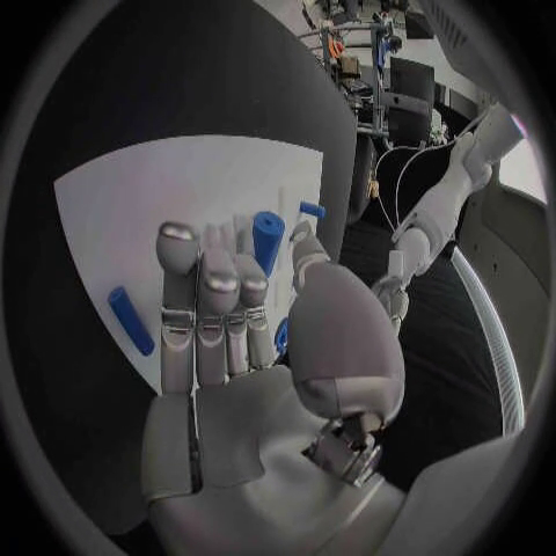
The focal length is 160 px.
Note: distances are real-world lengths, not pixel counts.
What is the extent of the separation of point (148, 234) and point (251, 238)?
0.115 meters

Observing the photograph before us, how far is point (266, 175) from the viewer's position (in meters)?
0.176

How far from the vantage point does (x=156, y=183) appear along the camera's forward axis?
0.088m

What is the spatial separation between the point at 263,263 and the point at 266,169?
9.3cm

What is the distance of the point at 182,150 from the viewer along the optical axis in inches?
3.73

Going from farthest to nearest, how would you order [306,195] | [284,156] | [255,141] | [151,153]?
[306,195], [284,156], [255,141], [151,153]

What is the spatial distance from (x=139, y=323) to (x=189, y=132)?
12.7 cm

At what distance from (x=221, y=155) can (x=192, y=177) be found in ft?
0.111

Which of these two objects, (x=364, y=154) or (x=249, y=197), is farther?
(x=364, y=154)

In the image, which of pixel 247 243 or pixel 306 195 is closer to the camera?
pixel 247 243

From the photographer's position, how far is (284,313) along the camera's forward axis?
0.338 metres

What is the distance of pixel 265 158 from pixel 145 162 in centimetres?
13.1

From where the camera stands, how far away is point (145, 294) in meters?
0.103

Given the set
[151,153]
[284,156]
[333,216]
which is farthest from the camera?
[333,216]

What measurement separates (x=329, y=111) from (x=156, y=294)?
1.342 ft

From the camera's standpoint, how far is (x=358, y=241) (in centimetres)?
189.6

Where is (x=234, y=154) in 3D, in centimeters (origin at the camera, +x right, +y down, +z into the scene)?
(-3.8, -9.7, 13.3)

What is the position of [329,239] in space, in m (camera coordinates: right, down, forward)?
(0.185, -0.100, 0.485)

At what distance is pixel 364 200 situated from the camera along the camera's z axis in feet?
4.040

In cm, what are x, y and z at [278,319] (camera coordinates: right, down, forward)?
(1.2, 7.0, 32.3)

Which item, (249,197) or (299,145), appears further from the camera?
(299,145)

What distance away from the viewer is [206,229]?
0.136 metres

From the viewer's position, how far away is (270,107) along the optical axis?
0.479 ft
